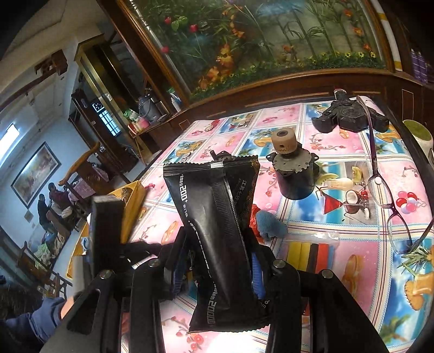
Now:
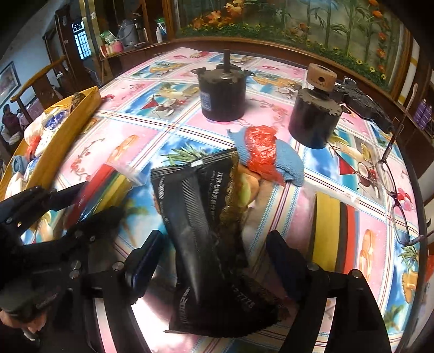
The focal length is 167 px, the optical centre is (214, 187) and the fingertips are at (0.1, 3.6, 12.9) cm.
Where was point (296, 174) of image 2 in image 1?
[275, 232]
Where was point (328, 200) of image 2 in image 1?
[299, 246]
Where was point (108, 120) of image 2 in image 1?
[155, 209]
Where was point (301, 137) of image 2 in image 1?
[288, 194]
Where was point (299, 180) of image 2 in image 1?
[280, 235]
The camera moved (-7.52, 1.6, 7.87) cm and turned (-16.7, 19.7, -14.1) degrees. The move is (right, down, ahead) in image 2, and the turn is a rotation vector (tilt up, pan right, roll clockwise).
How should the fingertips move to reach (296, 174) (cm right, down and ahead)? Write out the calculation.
Match in image 1: (275, 232)
Lens distortion: small
Corrected for the turn = (275, 232) rotated by (16.7, -19.7, 14.1) degrees = (208, 187)
Shift in x = 208 - 296 = -88 px
Pixels from centre = 208 - 214 = -6 px
Depth = (focal length * move right - pixels from centre * move ahead) / shift = (167 * (-7.52) - (-6) * 7.87) / (-88) = (-1255.84 - (-47.22)) / (-88) = -1208.62 / (-88) = 13.7 cm
Right of the camera ≈ 7.3 cm
Down from the camera ≈ -1.2 cm
From the fingertips = (right, down, depth) - fingertips = (7.3, -1.2, 13.7) - (0.1, 3.6, 12.9) = (7.2, -4.8, 0.8) cm
Would the fingertips close on that exact spot? no
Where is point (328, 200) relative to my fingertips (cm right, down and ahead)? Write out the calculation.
Match in image 1: (299, 246)
Lens distortion: too large to triangulate
Estimated depth ≈ 11.6 cm
Right of the camera ≈ 9.6 cm
Down from the camera ≈ 1.1 cm
From the fingertips = (right, down, depth) - fingertips = (9.6, 1.1, 11.6) - (0.1, 3.6, 12.9) = (9.5, -2.5, -1.3) cm
Would the fingertips close on that exact spot? no
